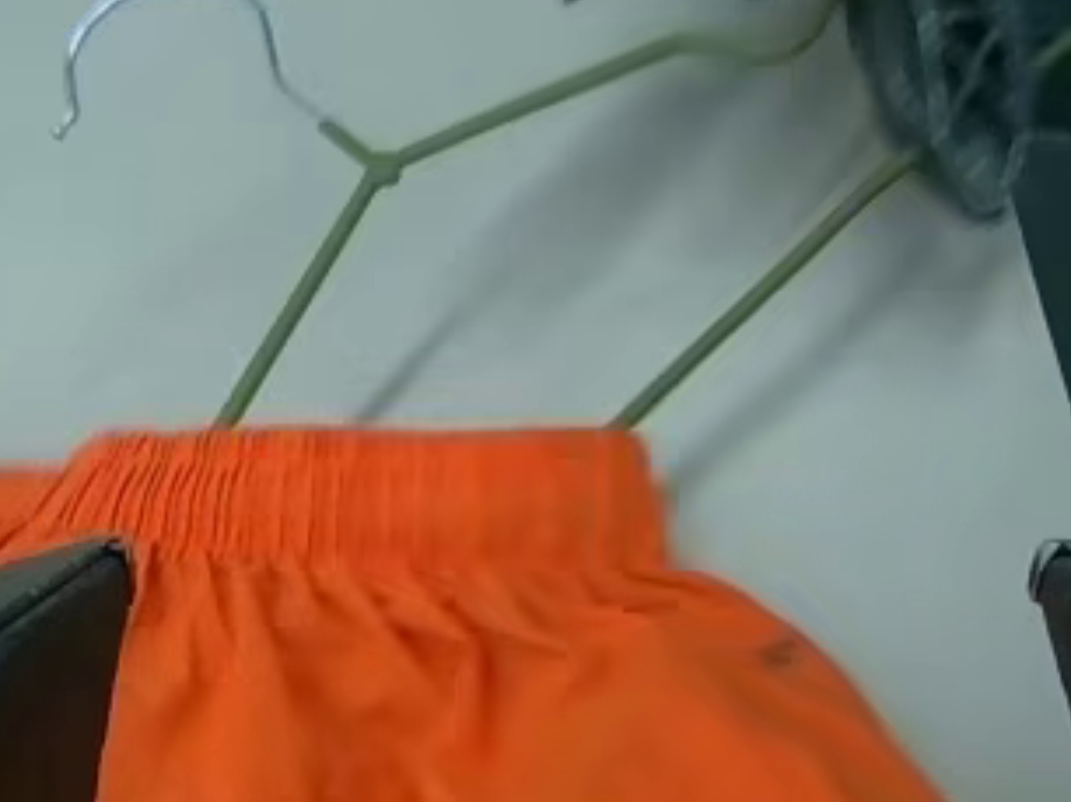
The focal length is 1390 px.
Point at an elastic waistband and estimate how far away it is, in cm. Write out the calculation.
Pixel: (250, 495)
Edges: (54, 488), (656, 499)
Size in the image = √((656 − 54)² + (499 − 488)²) = 602 px
Physical size ≈ 12.7 cm
Depth = focal length × physical size / size in the image = 1390 × 12.7 / 602 = 29.3 cm
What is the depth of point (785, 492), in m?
0.290
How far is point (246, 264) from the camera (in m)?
0.388
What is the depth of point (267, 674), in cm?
26.9
